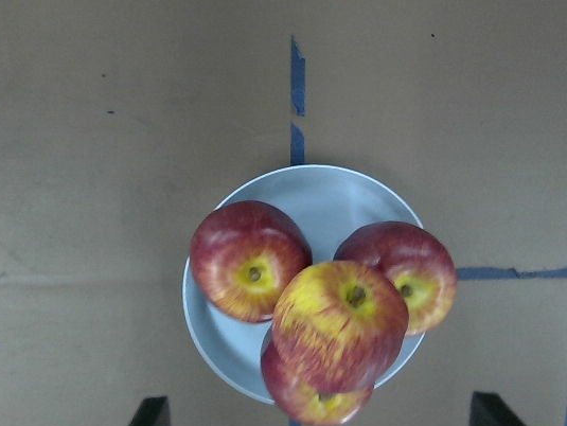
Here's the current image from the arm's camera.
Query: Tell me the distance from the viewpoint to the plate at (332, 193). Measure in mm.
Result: 347 millimeters
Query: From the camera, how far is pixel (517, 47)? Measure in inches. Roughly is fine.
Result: 14 inches
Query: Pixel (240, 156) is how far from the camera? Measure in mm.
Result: 343 millimeters
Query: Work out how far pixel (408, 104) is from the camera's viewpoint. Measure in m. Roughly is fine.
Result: 0.35 meters
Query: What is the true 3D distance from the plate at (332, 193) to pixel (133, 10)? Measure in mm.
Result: 178 millimeters
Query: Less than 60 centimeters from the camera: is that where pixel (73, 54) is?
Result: yes
